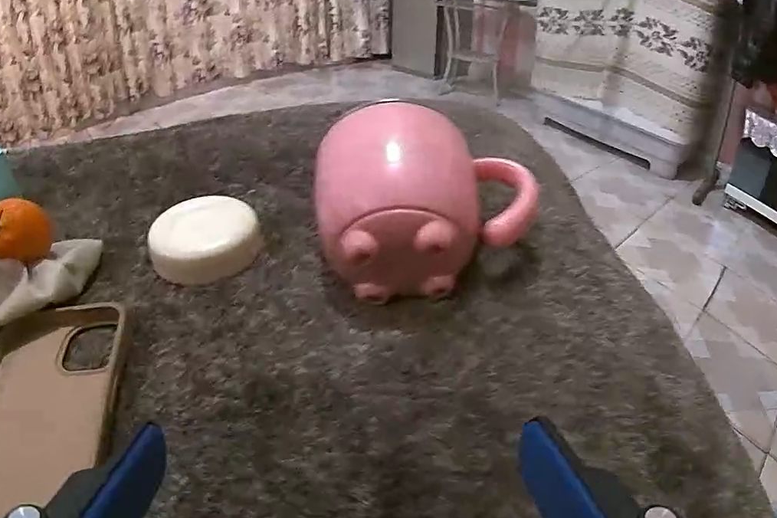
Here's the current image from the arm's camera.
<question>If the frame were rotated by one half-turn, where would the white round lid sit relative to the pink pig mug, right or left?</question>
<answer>right</answer>
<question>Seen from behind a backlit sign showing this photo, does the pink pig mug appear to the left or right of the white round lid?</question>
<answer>left</answer>
